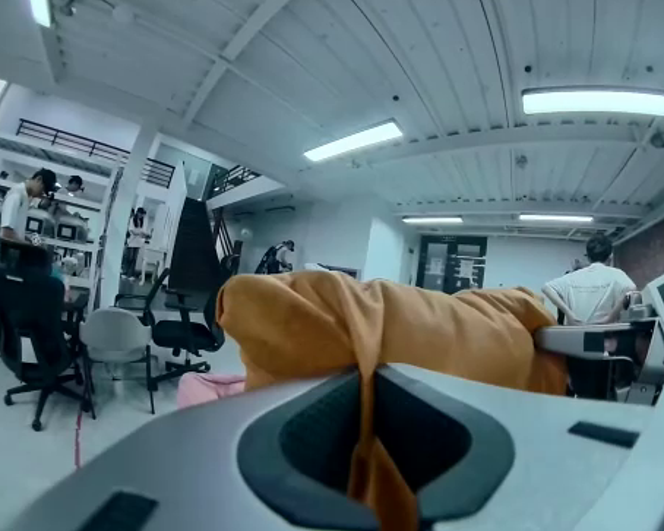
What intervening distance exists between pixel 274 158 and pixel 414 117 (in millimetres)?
2399

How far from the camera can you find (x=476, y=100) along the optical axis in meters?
1.403

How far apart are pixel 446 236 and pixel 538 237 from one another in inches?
88.79

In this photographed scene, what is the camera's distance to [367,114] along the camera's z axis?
6.697 ft

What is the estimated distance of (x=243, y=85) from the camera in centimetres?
184.0

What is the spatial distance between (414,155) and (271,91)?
1.701 meters

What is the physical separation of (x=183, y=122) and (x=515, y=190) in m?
4.823

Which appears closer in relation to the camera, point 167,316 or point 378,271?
point 167,316

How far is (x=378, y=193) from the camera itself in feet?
13.842

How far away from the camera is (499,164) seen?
2195 mm

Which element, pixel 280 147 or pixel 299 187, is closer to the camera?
pixel 280 147

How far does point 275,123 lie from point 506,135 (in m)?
2.633

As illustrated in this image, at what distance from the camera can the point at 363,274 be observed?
415.9cm

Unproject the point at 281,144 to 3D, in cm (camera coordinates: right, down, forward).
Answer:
(-76.8, -174.4, 296.2)

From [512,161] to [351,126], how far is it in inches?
81.23

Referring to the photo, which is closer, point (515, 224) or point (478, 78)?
point (478, 78)

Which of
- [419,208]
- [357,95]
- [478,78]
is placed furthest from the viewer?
[419,208]

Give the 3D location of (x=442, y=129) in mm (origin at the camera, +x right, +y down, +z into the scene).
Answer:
(1146, -1482, 1943)

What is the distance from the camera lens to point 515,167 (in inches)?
83.00

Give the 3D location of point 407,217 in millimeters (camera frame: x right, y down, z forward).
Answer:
(1496, -979, 4177)

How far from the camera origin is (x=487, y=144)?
5.602 feet

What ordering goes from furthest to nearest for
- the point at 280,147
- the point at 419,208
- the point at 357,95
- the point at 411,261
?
the point at 411,261 → the point at 419,208 → the point at 280,147 → the point at 357,95

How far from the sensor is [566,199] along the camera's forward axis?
2.283m
